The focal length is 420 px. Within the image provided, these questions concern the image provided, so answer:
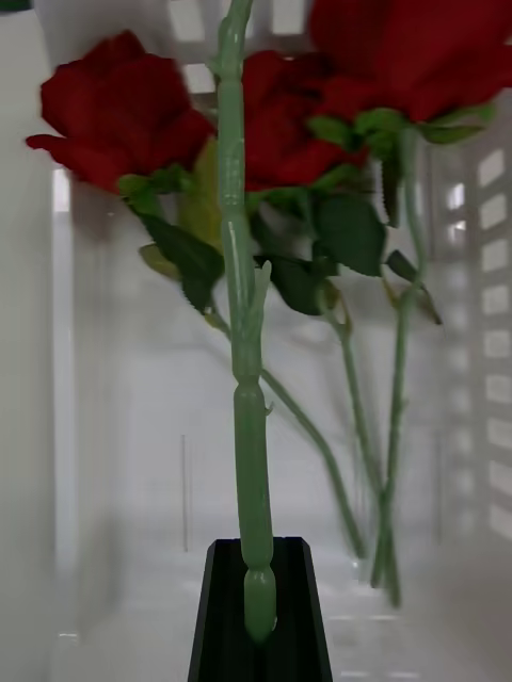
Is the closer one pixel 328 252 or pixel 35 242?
pixel 328 252

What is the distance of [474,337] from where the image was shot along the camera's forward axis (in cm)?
25.4

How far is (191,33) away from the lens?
20.9cm

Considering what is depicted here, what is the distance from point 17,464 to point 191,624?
0.15 m

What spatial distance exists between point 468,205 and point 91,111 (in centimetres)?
22.0

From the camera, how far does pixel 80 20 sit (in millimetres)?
201

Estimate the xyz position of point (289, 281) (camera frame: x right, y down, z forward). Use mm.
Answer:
(23, -36, 248)

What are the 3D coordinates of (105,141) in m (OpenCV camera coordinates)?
(-0.069, -0.095, 0.197)

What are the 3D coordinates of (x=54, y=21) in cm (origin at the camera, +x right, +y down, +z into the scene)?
(-9.5, -15.7, 20.2)

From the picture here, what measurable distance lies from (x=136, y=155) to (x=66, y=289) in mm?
86

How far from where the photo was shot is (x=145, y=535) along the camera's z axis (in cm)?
26.6

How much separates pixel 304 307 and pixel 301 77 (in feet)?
0.39

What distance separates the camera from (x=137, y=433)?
0.880 feet

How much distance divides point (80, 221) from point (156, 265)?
52mm

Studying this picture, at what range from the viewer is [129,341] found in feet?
0.89

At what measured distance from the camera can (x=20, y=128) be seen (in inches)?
11.16

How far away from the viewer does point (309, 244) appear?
0.845 feet

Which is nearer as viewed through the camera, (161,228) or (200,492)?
(161,228)

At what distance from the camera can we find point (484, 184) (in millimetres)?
247

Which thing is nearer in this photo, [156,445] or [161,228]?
[161,228]

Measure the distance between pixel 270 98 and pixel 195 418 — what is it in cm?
18.4
